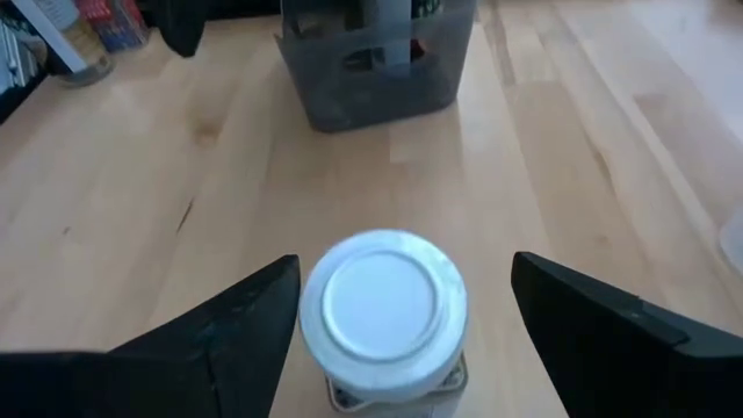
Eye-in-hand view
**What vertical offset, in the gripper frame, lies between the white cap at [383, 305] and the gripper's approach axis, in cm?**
0.3 cm down

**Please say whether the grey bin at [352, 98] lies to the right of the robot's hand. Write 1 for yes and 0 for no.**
0

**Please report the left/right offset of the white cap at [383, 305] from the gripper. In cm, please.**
0.8 cm left

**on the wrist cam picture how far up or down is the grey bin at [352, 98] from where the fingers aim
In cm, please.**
3.5 cm up

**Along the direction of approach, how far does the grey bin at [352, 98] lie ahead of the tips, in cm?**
Roughly 18.8 cm

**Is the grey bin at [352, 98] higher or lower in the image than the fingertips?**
Higher

